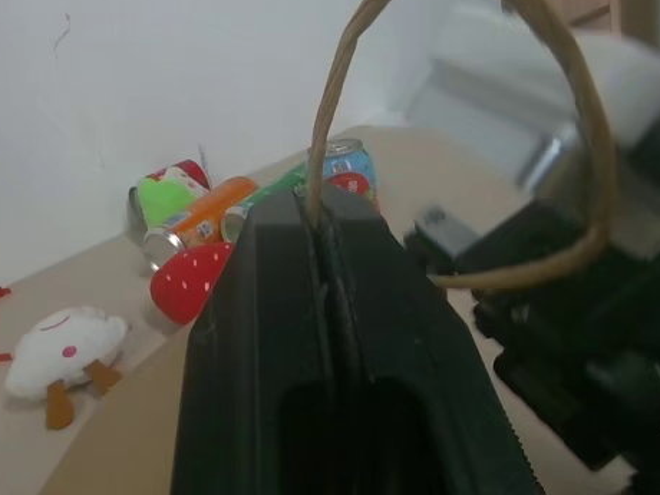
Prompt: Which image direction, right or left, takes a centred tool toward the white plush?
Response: left

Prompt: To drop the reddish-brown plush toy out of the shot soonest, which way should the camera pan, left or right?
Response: right

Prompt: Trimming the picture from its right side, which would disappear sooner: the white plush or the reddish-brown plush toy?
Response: the reddish-brown plush toy

